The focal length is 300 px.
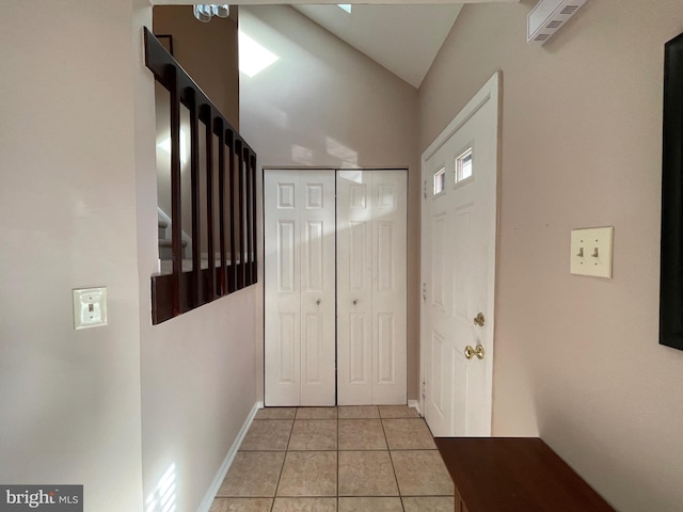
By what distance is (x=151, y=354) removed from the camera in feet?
3.46

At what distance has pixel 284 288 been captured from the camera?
8.27 ft

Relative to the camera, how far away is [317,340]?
2535 millimetres

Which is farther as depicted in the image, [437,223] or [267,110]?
[267,110]

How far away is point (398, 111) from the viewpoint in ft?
8.00

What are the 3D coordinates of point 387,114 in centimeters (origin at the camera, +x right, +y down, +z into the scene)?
(38, -117, 244)

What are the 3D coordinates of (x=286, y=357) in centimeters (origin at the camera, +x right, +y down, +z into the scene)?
(-47, 87, 253)

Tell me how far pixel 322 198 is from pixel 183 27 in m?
1.81

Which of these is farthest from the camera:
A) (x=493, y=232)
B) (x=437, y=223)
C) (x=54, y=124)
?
(x=437, y=223)

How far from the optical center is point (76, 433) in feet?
2.87

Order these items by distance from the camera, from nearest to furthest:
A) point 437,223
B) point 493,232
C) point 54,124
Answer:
point 54,124
point 493,232
point 437,223

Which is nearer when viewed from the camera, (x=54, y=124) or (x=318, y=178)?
(x=54, y=124)

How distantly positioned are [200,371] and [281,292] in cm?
110

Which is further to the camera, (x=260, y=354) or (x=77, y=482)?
(x=260, y=354)

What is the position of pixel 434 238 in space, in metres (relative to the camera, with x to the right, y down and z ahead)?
(0.65, -0.12, 2.05)

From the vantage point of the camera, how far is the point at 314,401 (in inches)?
99.9

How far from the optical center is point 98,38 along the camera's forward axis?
0.90 metres

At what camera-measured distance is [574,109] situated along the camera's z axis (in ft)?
2.63

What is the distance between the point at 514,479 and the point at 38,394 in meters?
1.29

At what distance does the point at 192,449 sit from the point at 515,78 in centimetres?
208

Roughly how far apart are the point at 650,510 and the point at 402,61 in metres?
2.56

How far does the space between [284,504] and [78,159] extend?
1.80 metres

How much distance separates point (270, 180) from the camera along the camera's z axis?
2477 millimetres
